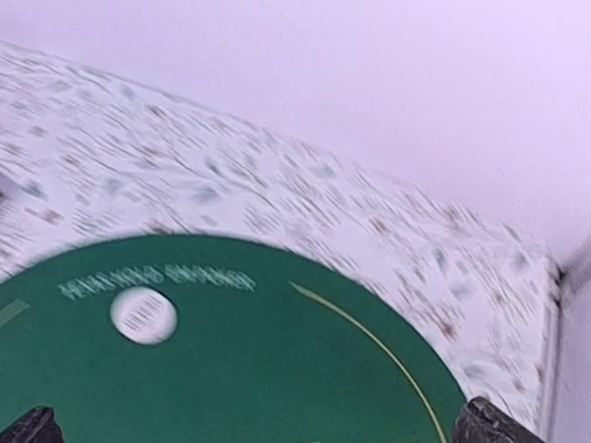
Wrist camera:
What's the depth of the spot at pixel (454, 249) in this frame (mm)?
468

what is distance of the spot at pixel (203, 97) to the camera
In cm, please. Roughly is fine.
55

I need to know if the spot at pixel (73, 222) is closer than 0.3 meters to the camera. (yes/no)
no

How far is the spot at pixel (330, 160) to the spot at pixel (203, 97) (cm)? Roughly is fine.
17

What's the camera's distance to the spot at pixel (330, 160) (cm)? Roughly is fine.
53

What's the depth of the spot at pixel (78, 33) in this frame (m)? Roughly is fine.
0.55

